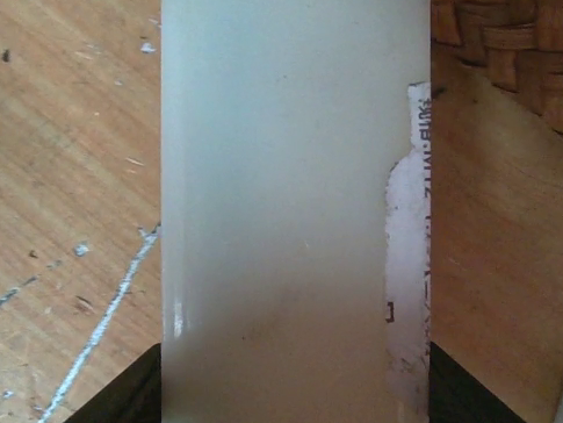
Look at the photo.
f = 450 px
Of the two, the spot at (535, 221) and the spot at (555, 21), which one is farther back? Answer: spot at (535, 221)
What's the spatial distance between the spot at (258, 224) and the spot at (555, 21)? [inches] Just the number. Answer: 2.9
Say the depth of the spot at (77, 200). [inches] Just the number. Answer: 4.4
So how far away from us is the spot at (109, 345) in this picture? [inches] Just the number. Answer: 4.4
